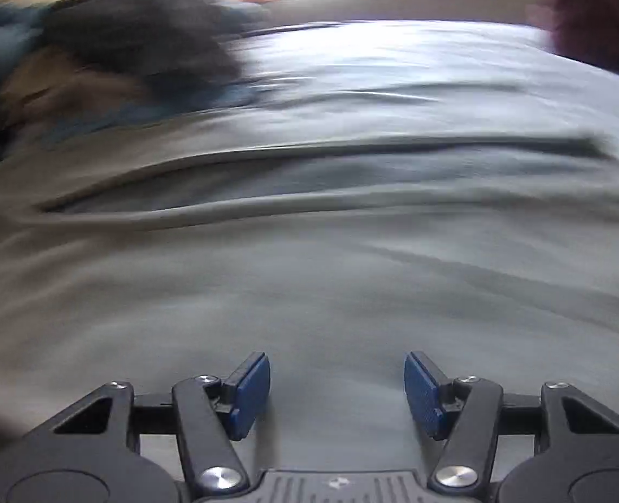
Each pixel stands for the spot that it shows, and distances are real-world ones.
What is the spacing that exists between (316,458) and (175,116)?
580 millimetres

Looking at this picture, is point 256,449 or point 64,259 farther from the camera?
point 64,259

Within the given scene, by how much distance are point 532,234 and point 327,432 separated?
15.4cm

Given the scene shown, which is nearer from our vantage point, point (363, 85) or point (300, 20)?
point (363, 85)

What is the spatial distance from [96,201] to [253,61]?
27.07 inches

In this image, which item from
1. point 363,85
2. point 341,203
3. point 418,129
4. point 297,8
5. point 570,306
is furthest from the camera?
point 297,8

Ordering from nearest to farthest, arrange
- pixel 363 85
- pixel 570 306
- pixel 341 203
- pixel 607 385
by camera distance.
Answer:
pixel 607 385 → pixel 570 306 → pixel 341 203 → pixel 363 85

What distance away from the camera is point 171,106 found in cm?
61.4

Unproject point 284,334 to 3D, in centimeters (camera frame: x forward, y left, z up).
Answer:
(18.2, 1.1, -3.8)

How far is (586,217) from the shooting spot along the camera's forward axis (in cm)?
21.1

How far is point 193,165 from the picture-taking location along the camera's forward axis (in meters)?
0.37

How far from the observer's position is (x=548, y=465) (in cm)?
5.1

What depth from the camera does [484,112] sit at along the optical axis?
42.6 centimetres

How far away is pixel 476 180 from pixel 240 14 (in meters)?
1.48

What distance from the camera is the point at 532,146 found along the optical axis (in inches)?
12.33

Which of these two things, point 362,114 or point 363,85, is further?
point 363,85

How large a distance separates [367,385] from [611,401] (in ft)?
0.33

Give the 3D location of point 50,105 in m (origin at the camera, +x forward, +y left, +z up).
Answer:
(0.616, 0.497, 0.277)

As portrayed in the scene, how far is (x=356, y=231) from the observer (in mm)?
227

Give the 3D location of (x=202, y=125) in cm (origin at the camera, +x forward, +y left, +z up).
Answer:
(50.7, 14.4, 16.8)

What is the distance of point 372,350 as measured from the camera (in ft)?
0.54

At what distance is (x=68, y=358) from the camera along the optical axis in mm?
186

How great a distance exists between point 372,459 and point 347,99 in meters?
0.48
